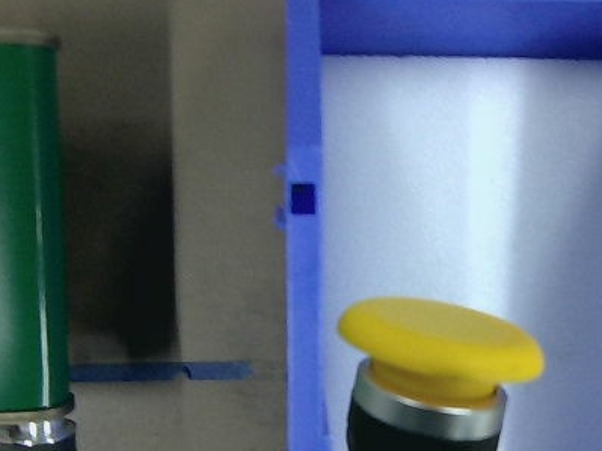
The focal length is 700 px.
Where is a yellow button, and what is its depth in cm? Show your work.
Position in the image: (438, 353)
Opposite edges: (341, 334), (540, 374)
Span in the image = √((540 - 341)² + (374 - 334)²) = 203 px
Real span ≈ 4.2 cm
Distance = focal length × real span / span in the image = 700 × 4.2 / 203 = 14.5 cm
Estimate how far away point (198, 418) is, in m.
0.374
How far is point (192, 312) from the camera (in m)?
0.364
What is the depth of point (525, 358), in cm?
14.4
